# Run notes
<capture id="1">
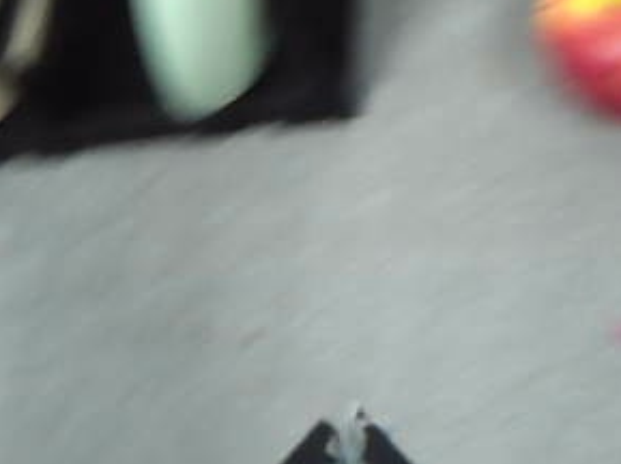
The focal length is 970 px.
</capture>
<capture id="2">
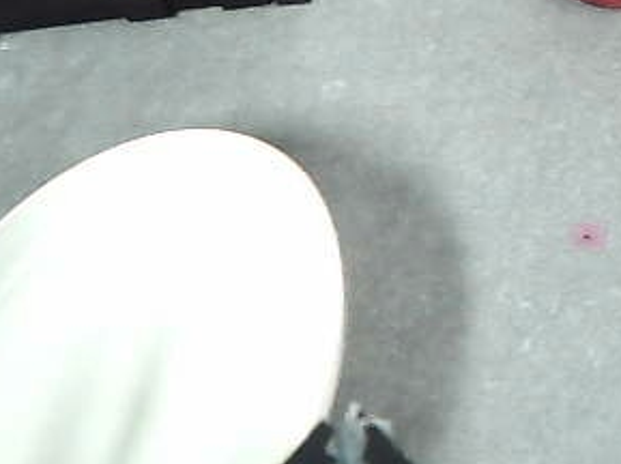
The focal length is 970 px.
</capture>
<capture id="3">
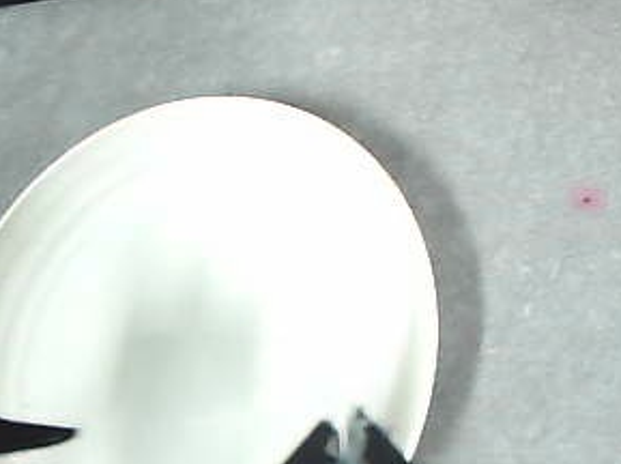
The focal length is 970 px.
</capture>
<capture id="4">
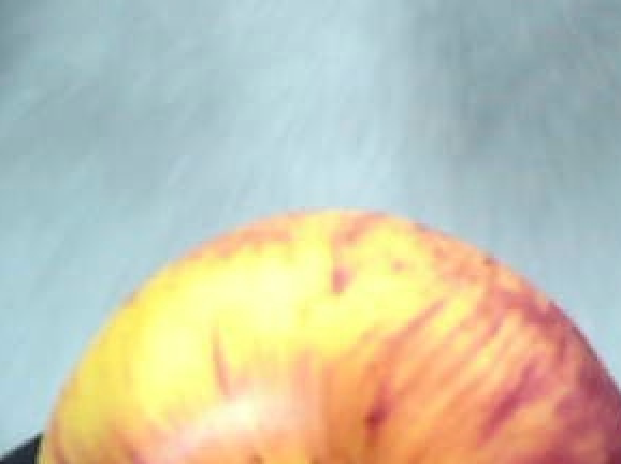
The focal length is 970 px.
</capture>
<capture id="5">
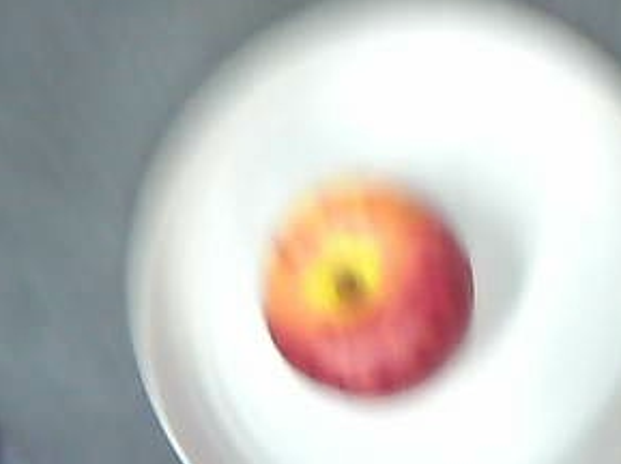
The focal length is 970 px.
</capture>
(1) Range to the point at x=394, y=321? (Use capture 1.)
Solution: The camera is separated from the point at x=394, y=321 by 0.402 m.
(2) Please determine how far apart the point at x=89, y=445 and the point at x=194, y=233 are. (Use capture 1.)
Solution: A straight line from the point at x=89, y=445 to the point at x=194, y=233 would be 0.109 m long.
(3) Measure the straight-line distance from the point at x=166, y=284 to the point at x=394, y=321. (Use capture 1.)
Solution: In the real scene, the point at x=166, y=284 and the point at x=394, y=321 are separated by 0.118 m, point to point.
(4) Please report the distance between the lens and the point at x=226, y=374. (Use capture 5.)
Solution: From where the picture was taken, the point at x=226, y=374 is about 0.367 m away.
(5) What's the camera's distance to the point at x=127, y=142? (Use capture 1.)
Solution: Along the camera's viewing axis, the point at x=127, y=142 is 0.513 m out.
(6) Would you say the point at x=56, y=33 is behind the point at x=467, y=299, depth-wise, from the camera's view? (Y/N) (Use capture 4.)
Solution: Y
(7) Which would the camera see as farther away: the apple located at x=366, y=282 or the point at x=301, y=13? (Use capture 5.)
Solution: When the apple located at x=366, y=282 and the point at x=301, y=13 are compared by camera distance, the farther is the point at x=301, y=13.
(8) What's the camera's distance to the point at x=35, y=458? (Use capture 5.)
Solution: The picture puts the point at x=35, y=458 at a depth of 0.372 m.
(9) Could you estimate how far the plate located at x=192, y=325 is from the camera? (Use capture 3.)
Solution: The plate located at x=192, y=325 has a depth from the camera of 0.382 m.
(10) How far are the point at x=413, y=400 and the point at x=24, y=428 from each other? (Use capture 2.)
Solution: The estimated distance from the point at x=24, y=428 to the point at x=413, y=400 is 0.152 m.
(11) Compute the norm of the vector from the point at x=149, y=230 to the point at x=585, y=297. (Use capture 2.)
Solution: A string stretched from the point at x=149, y=230 to the point at x=585, y=297 would measure 0.174 m.
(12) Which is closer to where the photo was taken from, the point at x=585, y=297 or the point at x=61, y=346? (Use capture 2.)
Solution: Between the point at x=585, y=297 and the point at x=61, y=346, the lens is nearest to the point at x=585, y=297.
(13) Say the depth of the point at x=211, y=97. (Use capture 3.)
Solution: Measured from the camera, the point at x=211, y=97 is 0.383 m away.
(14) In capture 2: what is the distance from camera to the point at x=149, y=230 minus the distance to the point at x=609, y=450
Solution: The difference in camera distance, the point at x=149, y=230 minus the point at x=609, y=450, is 0.081 m.
